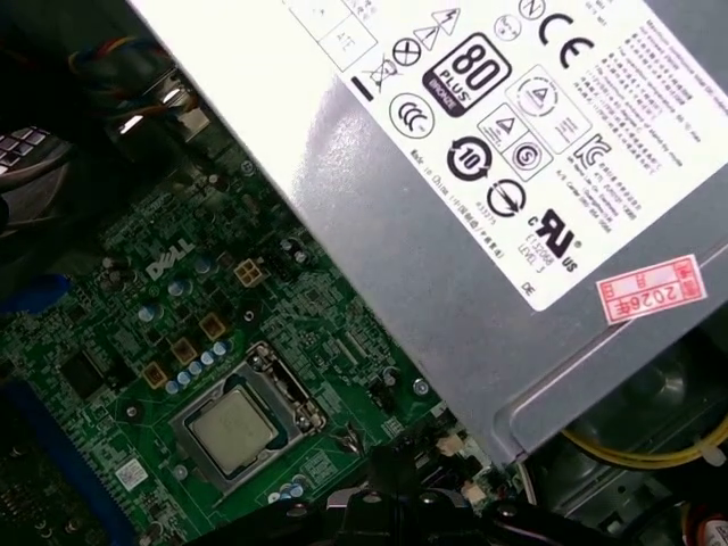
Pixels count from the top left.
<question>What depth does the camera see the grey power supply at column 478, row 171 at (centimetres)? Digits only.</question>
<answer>6.9</answer>
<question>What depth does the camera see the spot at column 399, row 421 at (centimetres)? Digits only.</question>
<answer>21.0</answer>
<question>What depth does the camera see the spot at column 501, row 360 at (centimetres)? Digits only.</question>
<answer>6.9</answer>
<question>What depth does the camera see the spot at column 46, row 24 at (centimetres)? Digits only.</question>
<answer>12.6</answer>
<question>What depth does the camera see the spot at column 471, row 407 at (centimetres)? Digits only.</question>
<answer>6.9</answer>
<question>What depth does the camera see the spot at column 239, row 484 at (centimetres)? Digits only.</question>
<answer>21.2</answer>
